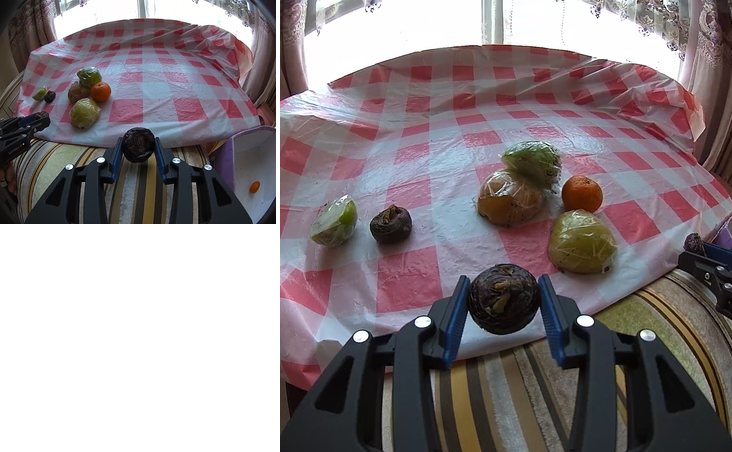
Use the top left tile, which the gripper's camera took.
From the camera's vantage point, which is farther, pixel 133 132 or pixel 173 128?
pixel 173 128

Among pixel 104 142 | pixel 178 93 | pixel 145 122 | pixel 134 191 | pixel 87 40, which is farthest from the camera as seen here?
pixel 87 40

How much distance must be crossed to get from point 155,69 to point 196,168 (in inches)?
10.49

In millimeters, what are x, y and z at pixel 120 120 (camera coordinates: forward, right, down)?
(167, -28, 10)

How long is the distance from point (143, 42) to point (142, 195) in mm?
595

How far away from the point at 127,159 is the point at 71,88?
0.194 metres

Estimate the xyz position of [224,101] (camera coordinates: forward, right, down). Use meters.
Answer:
(0.182, 0.197, -0.029)

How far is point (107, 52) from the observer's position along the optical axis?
1.467ft

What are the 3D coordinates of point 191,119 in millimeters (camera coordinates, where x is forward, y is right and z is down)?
(159, 87, 9)

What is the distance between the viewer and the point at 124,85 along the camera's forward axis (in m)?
0.231

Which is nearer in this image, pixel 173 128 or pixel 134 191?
pixel 134 191

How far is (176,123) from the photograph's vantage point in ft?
0.512

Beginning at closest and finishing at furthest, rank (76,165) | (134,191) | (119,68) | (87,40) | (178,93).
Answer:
(134,191), (76,165), (178,93), (119,68), (87,40)

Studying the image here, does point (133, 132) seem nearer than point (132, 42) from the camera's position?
Yes

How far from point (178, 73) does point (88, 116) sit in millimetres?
242

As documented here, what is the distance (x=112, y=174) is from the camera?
68 mm

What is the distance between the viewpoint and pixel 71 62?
1.289ft

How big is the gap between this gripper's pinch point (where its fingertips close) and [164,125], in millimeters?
49

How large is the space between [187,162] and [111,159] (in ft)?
0.328

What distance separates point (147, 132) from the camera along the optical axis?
11.3cm

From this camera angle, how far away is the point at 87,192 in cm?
4.4

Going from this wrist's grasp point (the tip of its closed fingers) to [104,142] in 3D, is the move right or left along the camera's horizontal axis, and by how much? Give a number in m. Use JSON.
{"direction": "left", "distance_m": 0.049}

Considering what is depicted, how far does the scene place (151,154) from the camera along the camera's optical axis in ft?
0.354

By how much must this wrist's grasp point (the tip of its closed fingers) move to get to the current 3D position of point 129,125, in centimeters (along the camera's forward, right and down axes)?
(3.1, -1.4, -1.9)

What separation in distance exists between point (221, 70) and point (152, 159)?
0.389m

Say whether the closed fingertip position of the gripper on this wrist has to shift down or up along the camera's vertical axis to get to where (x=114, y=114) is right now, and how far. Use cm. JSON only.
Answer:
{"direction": "up", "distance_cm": 3.6}

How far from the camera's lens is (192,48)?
39.4cm
